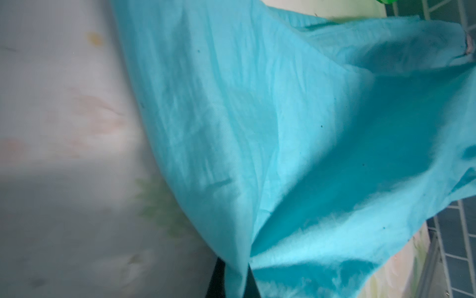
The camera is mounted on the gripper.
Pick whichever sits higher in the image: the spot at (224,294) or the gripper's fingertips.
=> The gripper's fingertips.
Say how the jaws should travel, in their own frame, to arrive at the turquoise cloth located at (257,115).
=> 14 millimetres to the right, 63 millimetres up, 37 millimetres forward.
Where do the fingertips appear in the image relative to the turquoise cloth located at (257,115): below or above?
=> Below.
